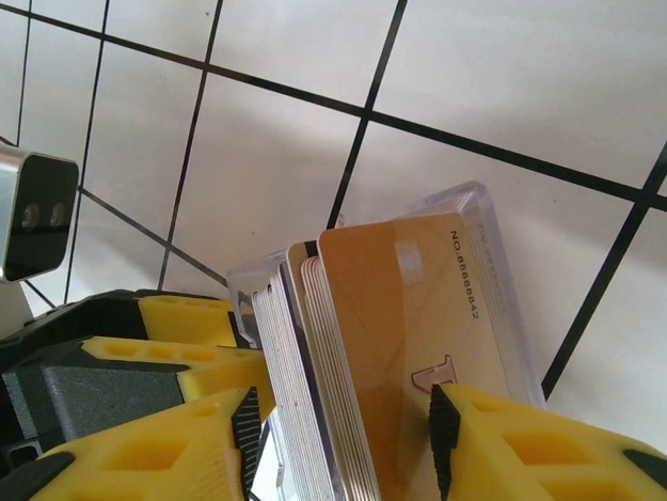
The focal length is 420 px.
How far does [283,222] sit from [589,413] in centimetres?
14.0

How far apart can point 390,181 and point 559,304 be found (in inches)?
2.95

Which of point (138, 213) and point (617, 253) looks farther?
point (138, 213)

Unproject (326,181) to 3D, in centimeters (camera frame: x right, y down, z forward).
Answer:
(-0.3, -3.0, 18.2)

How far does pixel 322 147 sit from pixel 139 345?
10.6 cm

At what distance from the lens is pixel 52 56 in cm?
29.7

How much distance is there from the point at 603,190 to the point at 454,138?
0.167 feet

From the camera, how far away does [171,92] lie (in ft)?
0.76

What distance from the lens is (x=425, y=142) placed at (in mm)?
157

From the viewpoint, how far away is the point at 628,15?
0.12m

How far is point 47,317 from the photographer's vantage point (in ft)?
0.54

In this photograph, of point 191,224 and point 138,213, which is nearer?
point 191,224

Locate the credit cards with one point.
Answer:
(400, 302)

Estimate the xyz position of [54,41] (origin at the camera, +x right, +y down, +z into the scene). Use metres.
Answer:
(-0.195, -0.147, 0.294)

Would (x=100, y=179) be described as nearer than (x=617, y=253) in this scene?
No

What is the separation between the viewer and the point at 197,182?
22.6 cm

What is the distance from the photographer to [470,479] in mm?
72

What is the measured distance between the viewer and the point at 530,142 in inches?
5.44
